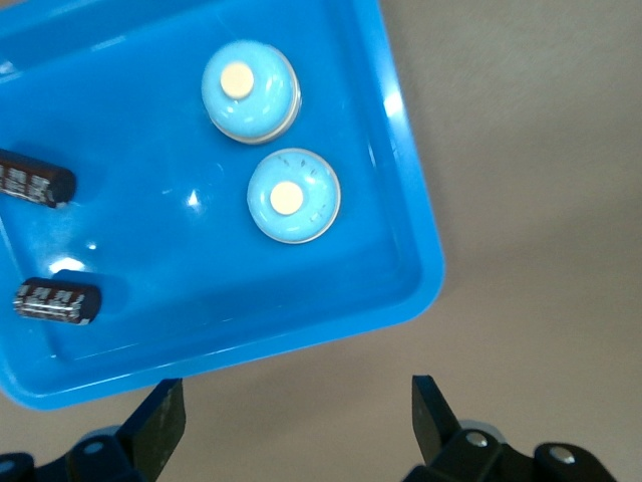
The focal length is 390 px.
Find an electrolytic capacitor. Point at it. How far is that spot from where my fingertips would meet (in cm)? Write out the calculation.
Where the fingertips would meet: at (297, 384), depth ≈ 16.4 cm
Electrolytic capacitor: at (65, 301), depth ≈ 27.1 cm
Forward = object depth - fingertip depth = 27.1 - 16.4 = 10.7 cm
Right of the fingertips ≈ -17.1 cm
Down from the fingertips ≈ -1.8 cm
Distance = √(forward² + right² + down²) = √(10.7² + (-17.1)² + (-1.8)²) = 20.3 cm
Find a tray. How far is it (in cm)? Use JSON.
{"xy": [204, 293], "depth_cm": 29.5}
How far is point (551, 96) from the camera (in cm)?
26.0
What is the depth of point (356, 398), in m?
0.300
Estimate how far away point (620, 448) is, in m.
0.291
